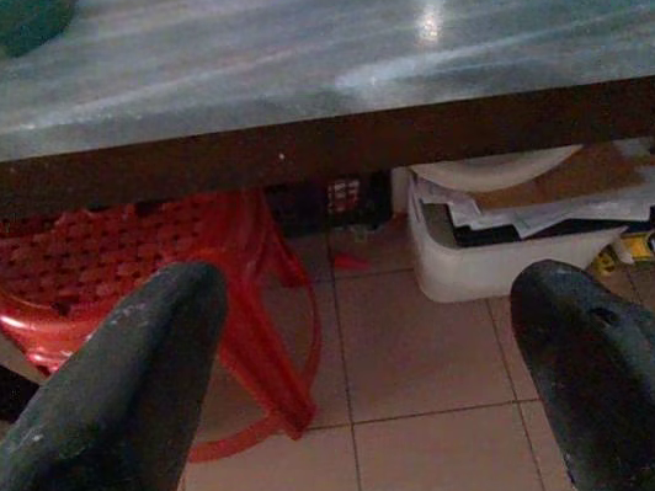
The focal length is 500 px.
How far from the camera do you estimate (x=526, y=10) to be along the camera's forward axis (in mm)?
211

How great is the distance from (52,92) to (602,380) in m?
0.22

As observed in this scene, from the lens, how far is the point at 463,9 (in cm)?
21.5

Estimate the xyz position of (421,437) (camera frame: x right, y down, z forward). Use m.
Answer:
(0.152, 0.310, 0.784)

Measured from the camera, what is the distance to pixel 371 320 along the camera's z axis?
0.87 meters

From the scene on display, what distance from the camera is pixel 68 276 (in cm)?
46.4

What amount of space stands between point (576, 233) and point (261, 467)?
60.5cm

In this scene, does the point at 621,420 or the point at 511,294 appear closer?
the point at 621,420

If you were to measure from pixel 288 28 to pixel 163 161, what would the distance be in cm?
7.9

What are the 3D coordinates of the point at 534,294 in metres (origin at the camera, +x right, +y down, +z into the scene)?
(0.040, 0.010, 0.095)

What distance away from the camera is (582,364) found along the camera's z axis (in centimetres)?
7.7

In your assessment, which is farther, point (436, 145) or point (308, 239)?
point (308, 239)

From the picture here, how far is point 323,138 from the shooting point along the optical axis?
21.4 cm

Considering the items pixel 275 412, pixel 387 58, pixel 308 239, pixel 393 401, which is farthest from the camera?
pixel 308 239

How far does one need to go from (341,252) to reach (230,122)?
0.74 metres

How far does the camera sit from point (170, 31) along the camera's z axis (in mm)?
221

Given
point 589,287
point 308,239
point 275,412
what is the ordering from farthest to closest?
point 308,239, point 275,412, point 589,287

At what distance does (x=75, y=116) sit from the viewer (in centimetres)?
19.8

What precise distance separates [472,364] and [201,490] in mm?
484

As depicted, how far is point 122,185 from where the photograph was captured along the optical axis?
22.6cm

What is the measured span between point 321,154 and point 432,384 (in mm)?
681

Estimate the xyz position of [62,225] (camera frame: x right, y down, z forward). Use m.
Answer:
(-0.262, -0.019, 0.492)

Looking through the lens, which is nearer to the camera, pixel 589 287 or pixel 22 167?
pixel 589 287
